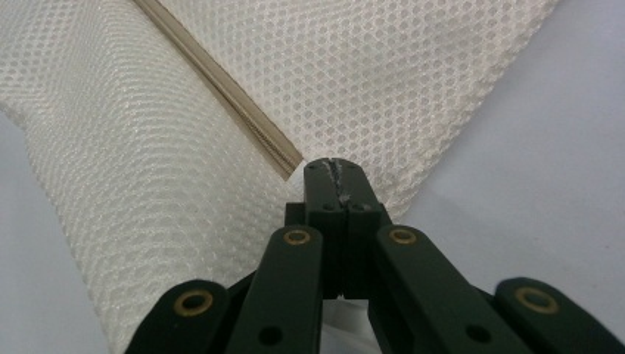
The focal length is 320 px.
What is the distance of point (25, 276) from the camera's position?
0.428 feet

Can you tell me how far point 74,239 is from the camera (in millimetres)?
97

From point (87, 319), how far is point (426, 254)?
0.422 ft

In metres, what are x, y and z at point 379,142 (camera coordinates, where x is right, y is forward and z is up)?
(0.021, 0.101, 0.011)

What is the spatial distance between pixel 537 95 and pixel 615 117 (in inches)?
0.94

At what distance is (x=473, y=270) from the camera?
0.100 m

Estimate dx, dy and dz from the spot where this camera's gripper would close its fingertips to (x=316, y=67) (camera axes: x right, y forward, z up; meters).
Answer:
(-0.007, 0.004, 0.046)

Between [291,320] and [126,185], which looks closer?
[291,320]

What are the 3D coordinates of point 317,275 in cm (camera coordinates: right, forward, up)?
(0.1, 5.8, -1.8)

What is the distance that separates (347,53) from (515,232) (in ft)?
0.269

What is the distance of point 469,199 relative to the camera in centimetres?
10.7

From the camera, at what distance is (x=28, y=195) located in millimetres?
141

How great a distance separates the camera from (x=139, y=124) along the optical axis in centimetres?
10.8

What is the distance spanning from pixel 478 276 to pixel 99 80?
16.3 cm

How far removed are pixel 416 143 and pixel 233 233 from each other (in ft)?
0.200

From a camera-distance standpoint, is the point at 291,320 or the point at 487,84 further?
the point at 487,84

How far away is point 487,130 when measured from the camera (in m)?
0.113

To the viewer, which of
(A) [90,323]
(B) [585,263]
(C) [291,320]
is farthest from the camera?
(A) [90,323]

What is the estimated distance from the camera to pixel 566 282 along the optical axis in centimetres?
9.4

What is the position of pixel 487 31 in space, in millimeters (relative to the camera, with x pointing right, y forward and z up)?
(56, 102, 46)

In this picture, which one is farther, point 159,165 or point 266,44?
point 266,44

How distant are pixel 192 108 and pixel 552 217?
0.127 m

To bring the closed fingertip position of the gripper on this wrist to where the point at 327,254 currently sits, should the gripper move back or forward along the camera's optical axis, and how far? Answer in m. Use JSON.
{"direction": "back", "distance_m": 0.038}

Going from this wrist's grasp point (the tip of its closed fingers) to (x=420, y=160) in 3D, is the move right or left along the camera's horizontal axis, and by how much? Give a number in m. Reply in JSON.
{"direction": "right", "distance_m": 0.024}

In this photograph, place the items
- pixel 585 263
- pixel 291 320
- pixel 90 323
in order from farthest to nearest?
pixel 90 323 > pixel 585 263 > pixel 291 320

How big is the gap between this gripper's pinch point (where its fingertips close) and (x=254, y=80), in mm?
55

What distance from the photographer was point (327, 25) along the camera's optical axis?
12.3 centimetres
